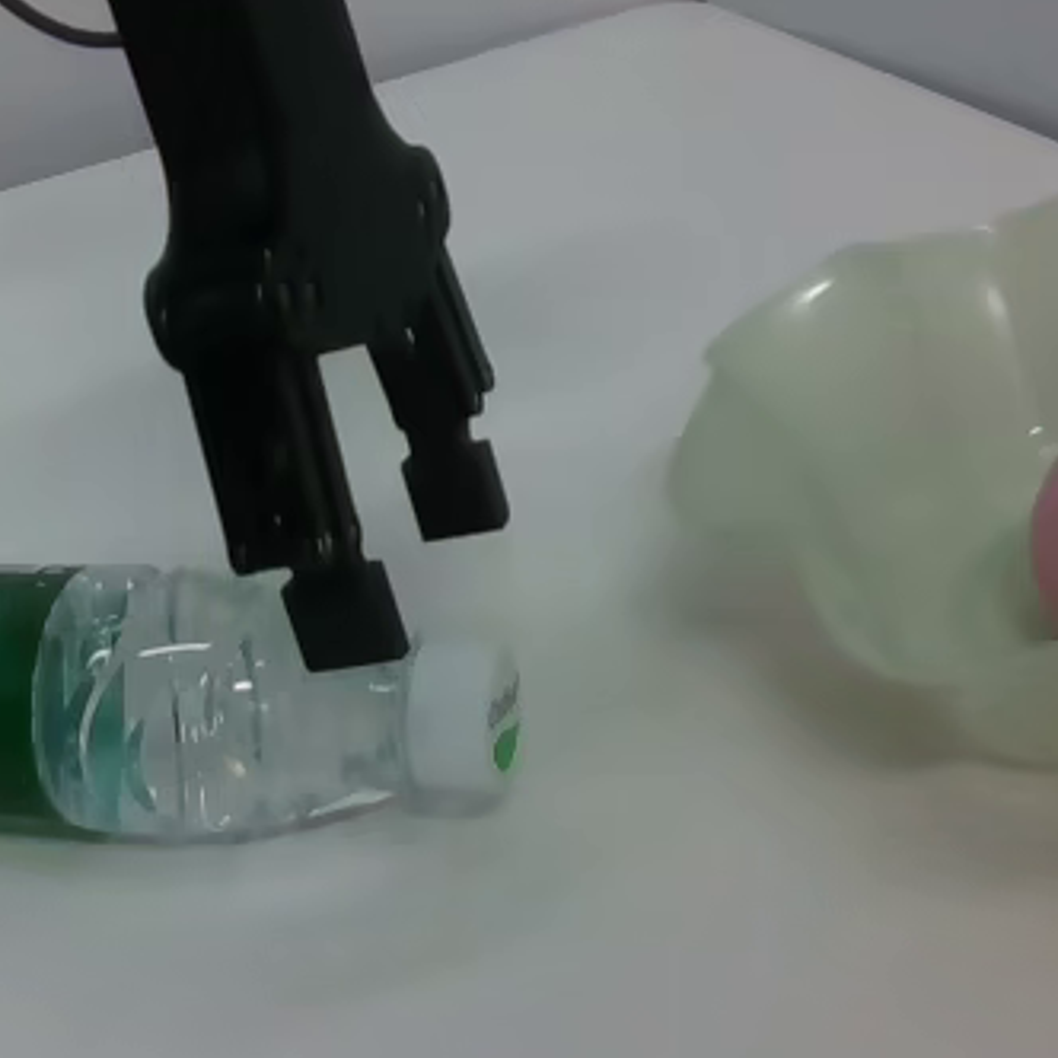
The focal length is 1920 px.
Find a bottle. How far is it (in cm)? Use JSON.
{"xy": [135, 702], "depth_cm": 40.8}
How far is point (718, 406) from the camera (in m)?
0.446
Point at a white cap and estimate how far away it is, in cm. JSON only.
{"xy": [460, 683], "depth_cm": 39.7}
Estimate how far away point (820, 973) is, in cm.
36.8
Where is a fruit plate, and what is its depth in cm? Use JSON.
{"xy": [887, 412], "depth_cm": 48.5}
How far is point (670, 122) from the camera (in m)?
0.764
